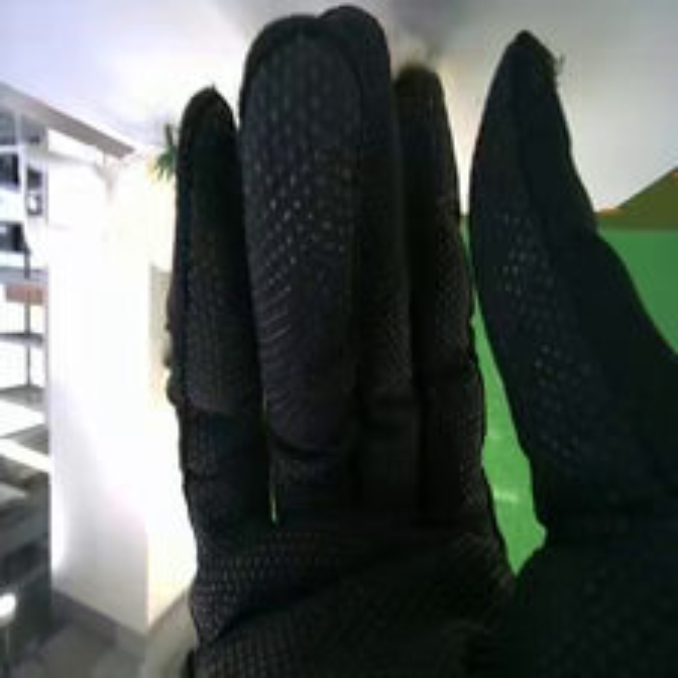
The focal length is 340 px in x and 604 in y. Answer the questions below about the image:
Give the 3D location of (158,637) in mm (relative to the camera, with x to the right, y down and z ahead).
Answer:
(-1534, 1412, 2833)

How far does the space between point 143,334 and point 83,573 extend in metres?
1.30

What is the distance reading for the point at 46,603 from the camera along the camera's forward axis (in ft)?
9.89

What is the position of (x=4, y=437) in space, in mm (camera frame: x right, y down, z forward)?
(-3624, 607, 3646)

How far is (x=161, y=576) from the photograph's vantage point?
9.337 ft

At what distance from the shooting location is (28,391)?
3626 millimetres

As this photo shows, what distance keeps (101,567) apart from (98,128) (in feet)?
11.15

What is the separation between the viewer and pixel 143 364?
8.726 ft

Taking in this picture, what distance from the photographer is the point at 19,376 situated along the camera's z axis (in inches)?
144.65

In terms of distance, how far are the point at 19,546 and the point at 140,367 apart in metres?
2.04

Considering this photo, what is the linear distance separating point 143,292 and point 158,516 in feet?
3.40

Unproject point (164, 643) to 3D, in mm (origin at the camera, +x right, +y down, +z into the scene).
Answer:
(-1513, 1470, 2891)

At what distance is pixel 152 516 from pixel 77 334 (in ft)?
3.46

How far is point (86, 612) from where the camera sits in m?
2.84

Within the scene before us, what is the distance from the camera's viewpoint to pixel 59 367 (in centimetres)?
284.4

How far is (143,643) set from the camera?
2.73 meters

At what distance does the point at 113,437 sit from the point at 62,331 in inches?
27.39

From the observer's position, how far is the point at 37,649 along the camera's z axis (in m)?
2.73
